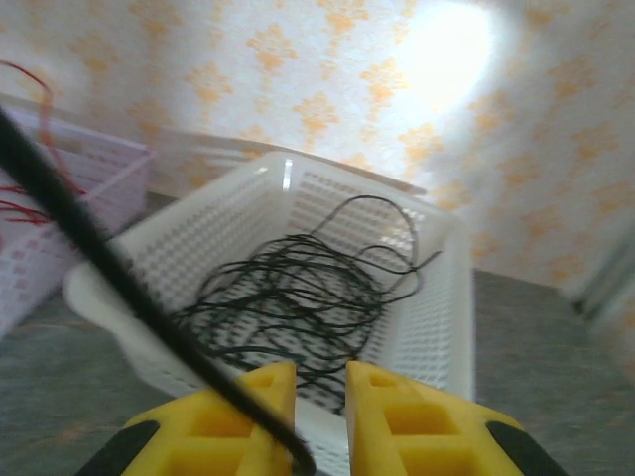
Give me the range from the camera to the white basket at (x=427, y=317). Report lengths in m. 0.365
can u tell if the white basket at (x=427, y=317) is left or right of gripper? right
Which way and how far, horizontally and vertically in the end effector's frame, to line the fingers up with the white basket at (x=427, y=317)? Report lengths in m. right 0.099 / down 0.157
